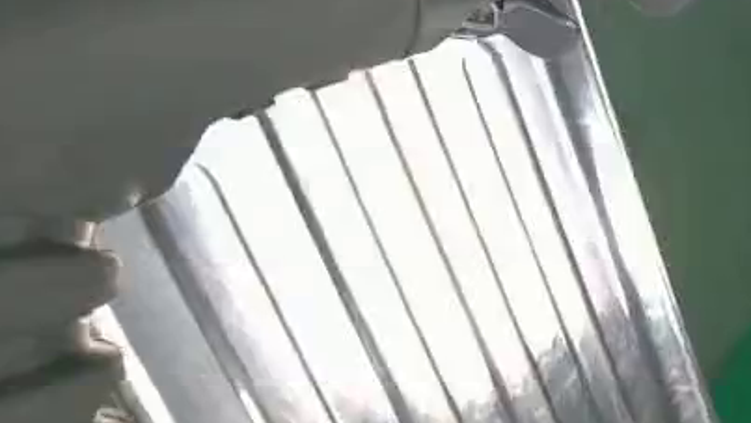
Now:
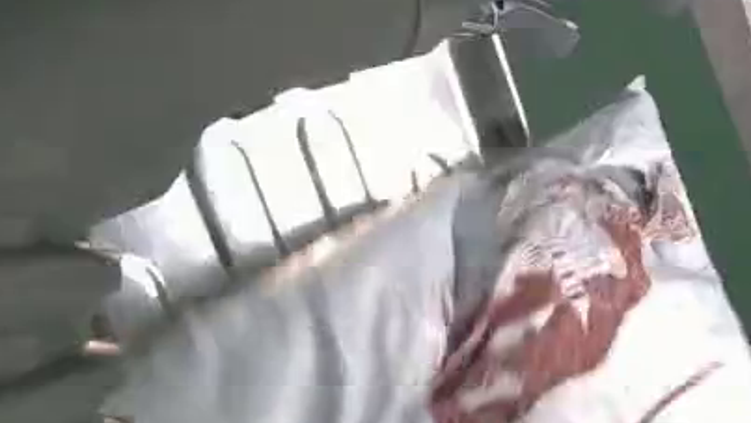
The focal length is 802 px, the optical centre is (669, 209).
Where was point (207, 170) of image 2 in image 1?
hidden
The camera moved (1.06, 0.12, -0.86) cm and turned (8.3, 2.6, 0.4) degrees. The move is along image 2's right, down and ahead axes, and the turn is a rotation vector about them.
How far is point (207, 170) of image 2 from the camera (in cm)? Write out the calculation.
Match in image 1: hidden, so can't triangulate
Depth ~ 24.8 cm
